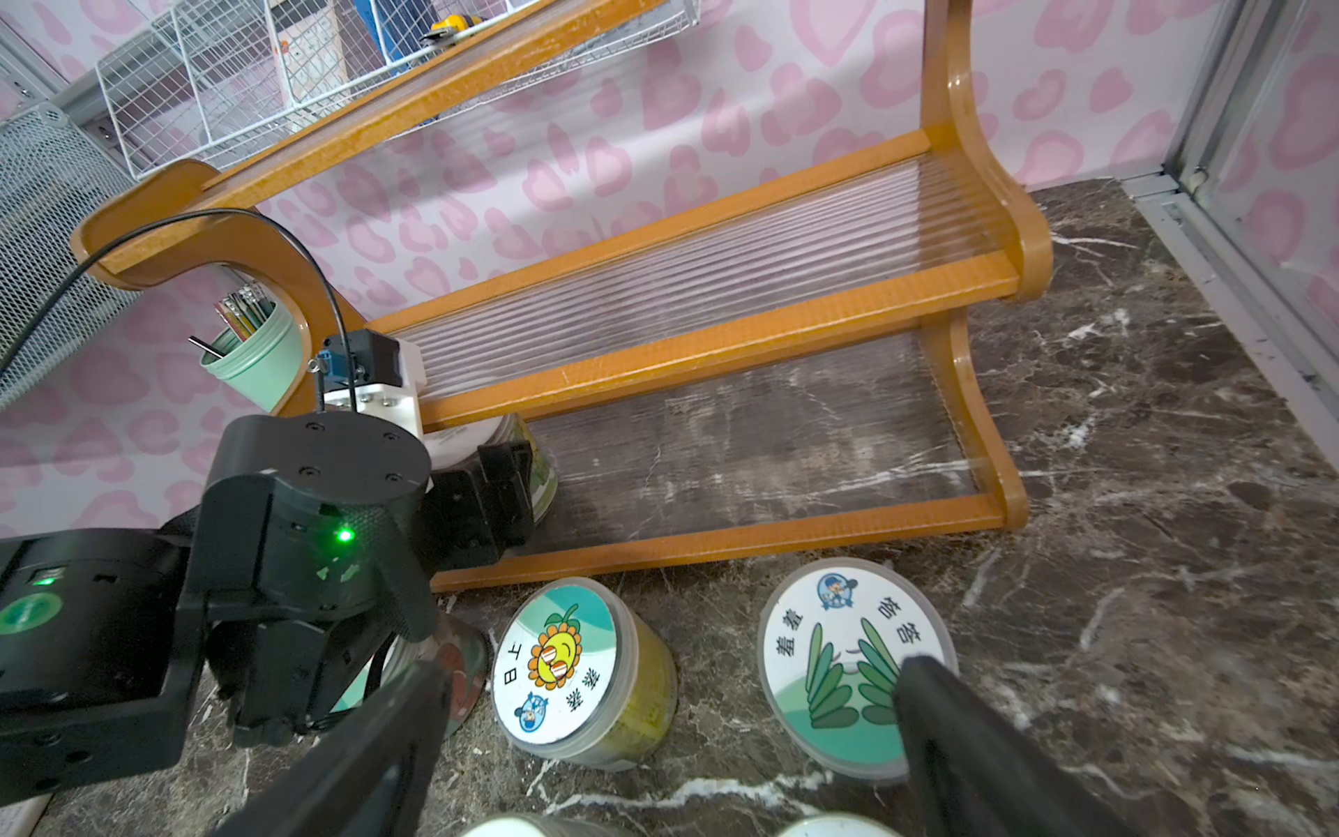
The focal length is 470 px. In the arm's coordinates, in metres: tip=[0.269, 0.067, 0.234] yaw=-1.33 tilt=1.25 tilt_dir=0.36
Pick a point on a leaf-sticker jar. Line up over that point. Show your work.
Leaf-sticker jar: pixel (846, 652)
Spot straight below the gripper: (810, 819)
Error right in the picture ≈ 0.036 m
Error up in the picture ≈ 0.047 m
Picture right, in the arm's axes = (cos(yaw), sin(yaw)) = (cos(-1.33), sin(-1.33)) = (0.238, -0.971)
Picture up, in the arm's axes = (-sin(yaw), cos(yaw)) = (0.971, 0.238)
Move = error right * picture right + error up * picture up = 0.036 * (0.238, -0.971) + 0.047 * (0.971, 0.238) = (0.054, -0.024) m
Goal = tip + move = (0.269, 0.067) + (0.054, -0.024) = (0.323, 0.043) m
Length of the move = sqrt(0.054^2 + (-0.024)^2) = 0.059 m
Lined up before moving (within 0.02 m)? 0.059 >= 0.02, so no
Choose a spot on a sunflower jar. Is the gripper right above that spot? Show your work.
Sunflower jar: pixel (557, 667)
Spot straight below the gripper: (810, 819)
Error right in the picture ≈ -0.113 m
Error up in the picture ≈ 0.056 m
Picture right, in the arm's axes = (cos(yaw), sin(yaw)) = (cos(-1.33), sin(-1.33)) = (0.238, -0.971)
Picture up, in the arm's axes = (-sin(yaw), cos(yaw)) = (0.971, 0.238)
Move = error right * picture right + error up * picture up = -0.113 * (0.238, -0.971) + 0.056 * (0.971, 0.238) = (0.027, 0.123) m
Goal = tip + move = (0.269, 0.067) + (0.027, 0.123) = (0.296, 0.190) m
Length of the move = sqrt(0.027^2 + 0.123^2) = 0.126 m
Lined up (within 0.02 m)? 0.126 >= 0.02, so no
